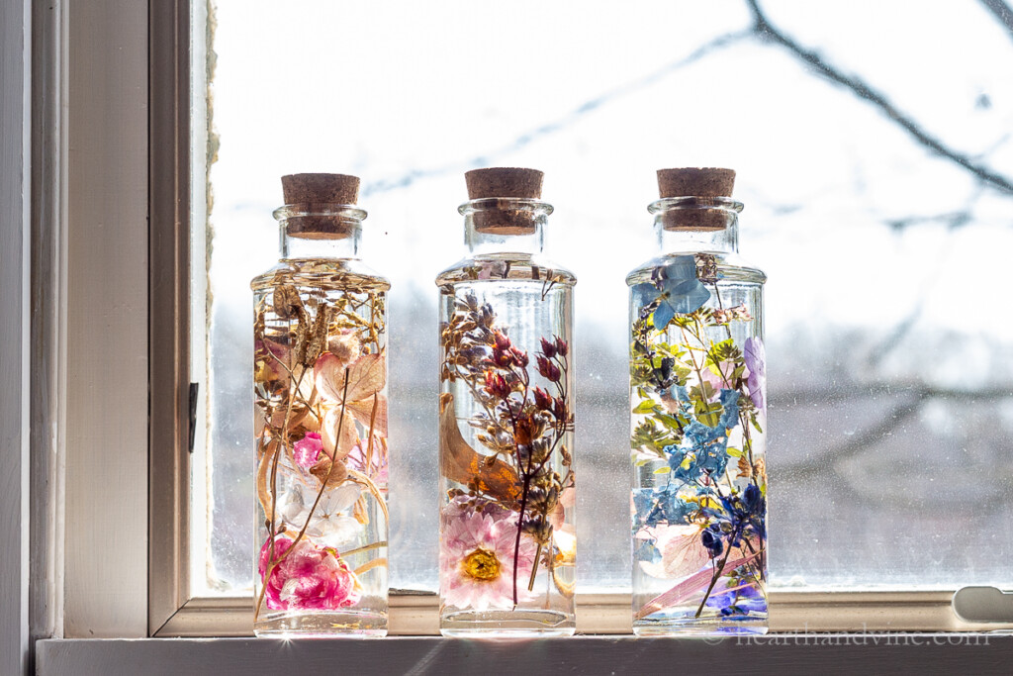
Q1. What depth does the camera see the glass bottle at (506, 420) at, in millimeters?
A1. 543 mm

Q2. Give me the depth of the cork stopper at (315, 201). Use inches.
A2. 22.1 in

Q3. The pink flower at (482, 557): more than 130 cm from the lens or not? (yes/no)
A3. No

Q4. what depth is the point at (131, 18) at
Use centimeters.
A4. 59.8 cm

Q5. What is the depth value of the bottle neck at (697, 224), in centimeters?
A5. 56.1 cm

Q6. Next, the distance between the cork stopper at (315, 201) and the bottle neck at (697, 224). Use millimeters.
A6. 140 mm

